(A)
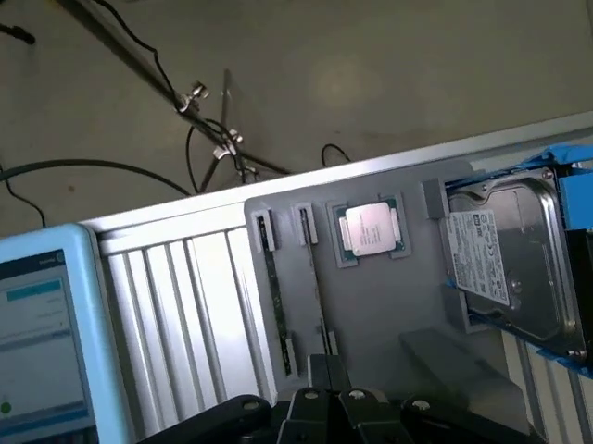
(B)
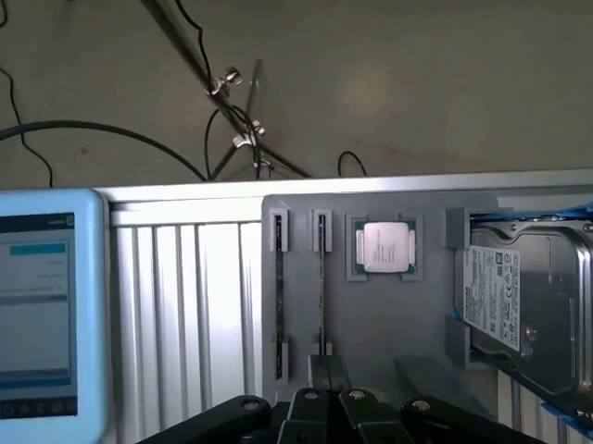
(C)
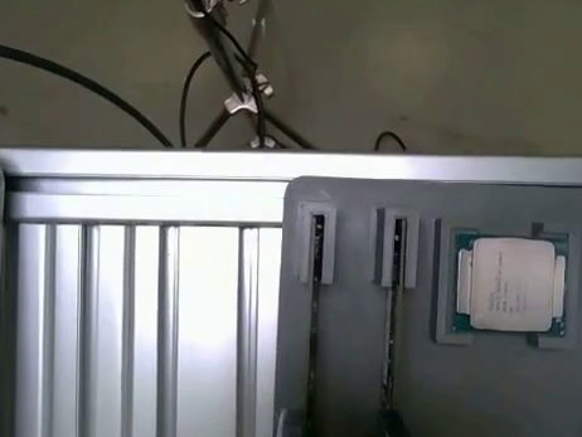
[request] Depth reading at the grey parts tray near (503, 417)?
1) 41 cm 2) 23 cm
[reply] 2)
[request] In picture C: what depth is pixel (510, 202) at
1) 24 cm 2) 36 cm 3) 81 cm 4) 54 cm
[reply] 1)
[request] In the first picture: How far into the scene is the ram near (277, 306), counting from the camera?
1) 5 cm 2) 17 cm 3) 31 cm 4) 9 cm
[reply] 3)
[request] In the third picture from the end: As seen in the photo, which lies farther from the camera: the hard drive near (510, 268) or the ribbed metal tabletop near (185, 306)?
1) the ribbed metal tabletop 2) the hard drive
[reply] 1)
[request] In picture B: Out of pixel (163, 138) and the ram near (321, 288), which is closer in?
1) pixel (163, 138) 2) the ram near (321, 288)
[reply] 2)
